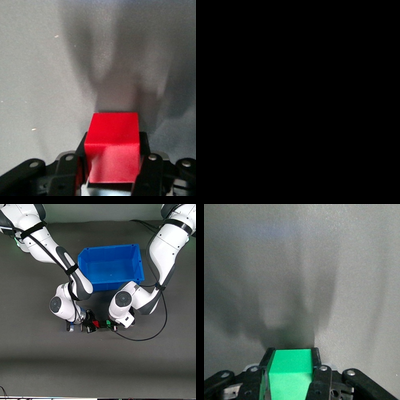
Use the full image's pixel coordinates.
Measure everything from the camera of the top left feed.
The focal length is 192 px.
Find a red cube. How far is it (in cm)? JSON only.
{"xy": [113, 149], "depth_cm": 11.9}
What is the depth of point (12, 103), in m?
0.17
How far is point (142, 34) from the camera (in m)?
0.12
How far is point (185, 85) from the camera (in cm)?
13.4
